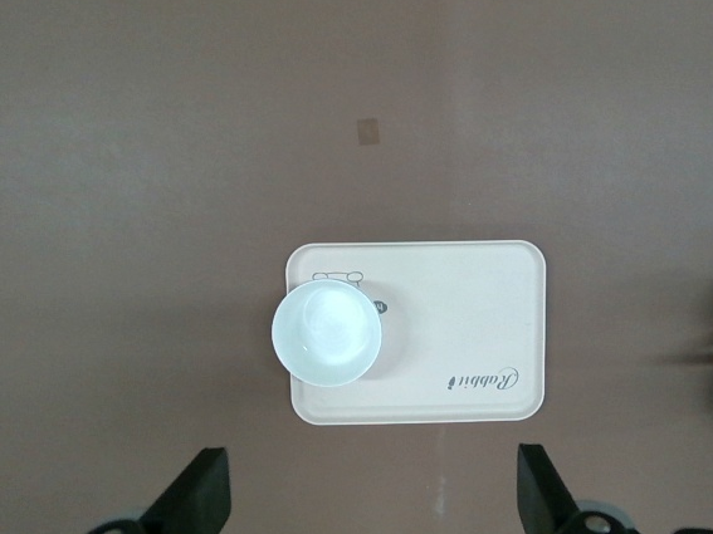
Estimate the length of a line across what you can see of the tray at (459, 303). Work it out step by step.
True size ≈ 21.8 cm
Opposite edges: (415, 243), (418, 422)
Size in pixels = sqrt((418 - 415)^2 + (422 - 243)^2) = 179 px
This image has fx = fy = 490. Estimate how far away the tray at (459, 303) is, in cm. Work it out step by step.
Distance = focal length * true size / size in pixels = 490 * 21.8 / 179 = 59.7 cm
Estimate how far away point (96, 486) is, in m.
0.600
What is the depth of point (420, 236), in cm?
57.6
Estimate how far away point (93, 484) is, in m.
0.599
